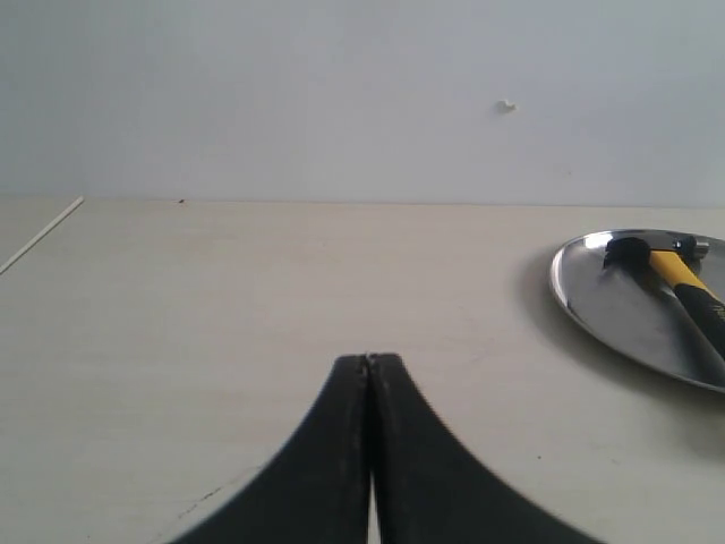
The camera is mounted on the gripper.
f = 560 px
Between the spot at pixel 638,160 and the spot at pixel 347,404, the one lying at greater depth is the spot at pixel 638,160.
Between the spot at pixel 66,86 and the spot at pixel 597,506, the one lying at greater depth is the spot at pixel 66,86.
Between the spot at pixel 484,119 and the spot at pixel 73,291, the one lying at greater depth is the spot at pixel 484,119.
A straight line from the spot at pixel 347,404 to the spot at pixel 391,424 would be 1 cm long.
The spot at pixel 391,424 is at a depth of 9 cm.
